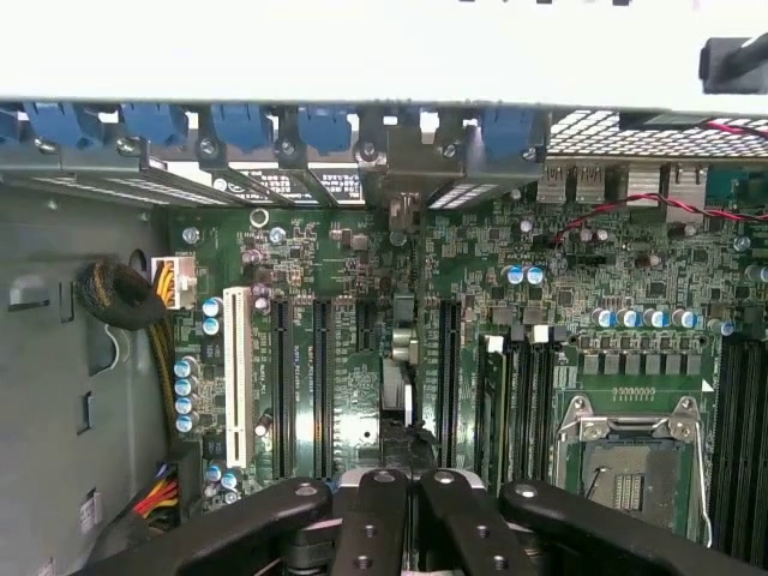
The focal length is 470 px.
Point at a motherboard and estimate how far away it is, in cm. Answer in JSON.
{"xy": [550, 348], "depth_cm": 22.6}
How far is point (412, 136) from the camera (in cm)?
11.9
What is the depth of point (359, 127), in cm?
11.7
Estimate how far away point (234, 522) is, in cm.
8.8
